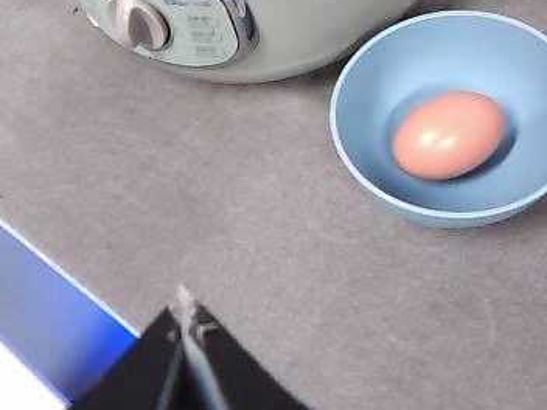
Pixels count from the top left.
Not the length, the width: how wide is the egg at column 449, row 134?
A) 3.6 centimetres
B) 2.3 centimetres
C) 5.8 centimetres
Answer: C) 5.8 centimetres
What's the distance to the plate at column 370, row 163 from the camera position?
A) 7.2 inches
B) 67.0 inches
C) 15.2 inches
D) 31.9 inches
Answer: C) 15.2 inches
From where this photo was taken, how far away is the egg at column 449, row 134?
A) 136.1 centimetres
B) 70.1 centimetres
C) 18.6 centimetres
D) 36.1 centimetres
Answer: D) 36.1 centimetres
